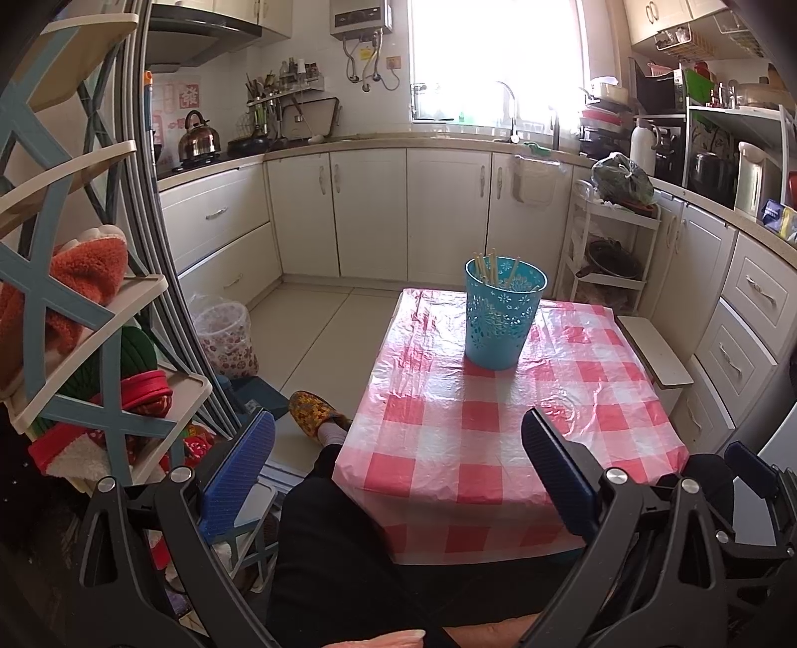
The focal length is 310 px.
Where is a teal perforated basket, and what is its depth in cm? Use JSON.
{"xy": [503, 313], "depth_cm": 42.9}
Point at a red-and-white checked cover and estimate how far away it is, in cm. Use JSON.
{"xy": [503, 428], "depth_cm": 39.7}
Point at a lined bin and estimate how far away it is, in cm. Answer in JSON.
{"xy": [224, 339], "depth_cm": 93.8}
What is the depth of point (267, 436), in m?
0.102
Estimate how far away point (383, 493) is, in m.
0.322
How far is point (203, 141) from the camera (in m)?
1.118
